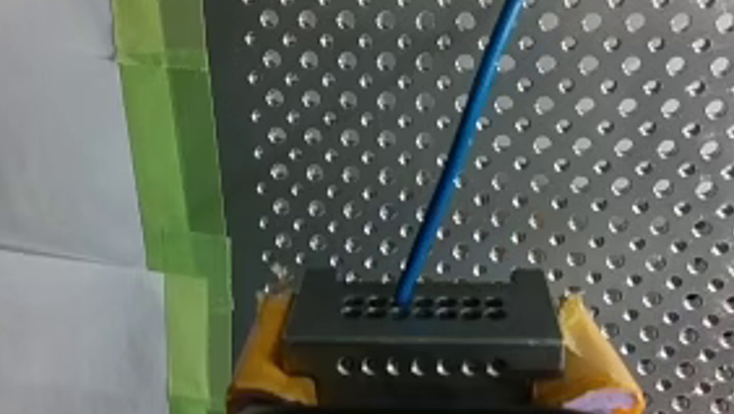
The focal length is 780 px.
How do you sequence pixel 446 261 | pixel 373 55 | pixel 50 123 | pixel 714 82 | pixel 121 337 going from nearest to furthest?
pixel 714 82 < pixel 373 55 < pixel 446 261 < pixel 50 123 < pixel 121 337

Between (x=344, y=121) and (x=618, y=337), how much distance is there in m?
0.186

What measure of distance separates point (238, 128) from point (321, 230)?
0.070 metres

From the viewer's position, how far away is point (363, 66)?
39.7 cm

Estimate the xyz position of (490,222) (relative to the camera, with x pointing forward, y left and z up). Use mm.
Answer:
(408, -65, -8)

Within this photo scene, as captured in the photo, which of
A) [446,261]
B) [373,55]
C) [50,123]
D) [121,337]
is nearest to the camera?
[373,55]

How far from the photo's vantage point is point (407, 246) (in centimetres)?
42.3

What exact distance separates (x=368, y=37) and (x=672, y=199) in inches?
6.77

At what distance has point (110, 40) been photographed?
42.4 centimetres

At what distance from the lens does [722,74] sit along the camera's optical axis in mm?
361

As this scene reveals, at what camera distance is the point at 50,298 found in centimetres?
48.9

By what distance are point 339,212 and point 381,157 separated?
0.129ft

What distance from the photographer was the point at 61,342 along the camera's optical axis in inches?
19.70

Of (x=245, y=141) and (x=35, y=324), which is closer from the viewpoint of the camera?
(x=245, y=141)

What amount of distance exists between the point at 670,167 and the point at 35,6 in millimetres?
339

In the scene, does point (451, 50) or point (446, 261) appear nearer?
point (451, 50)

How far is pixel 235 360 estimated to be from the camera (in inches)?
18.57

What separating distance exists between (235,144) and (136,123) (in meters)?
0.057

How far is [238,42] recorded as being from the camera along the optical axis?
40.8cm

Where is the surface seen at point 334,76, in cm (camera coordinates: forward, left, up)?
(40.2, 1.7, 6.7)

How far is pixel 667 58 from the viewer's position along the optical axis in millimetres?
363

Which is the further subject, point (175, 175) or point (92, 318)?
point (92, 318)

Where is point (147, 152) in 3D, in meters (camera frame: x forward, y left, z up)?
(0.440, 0.121, 0.030)
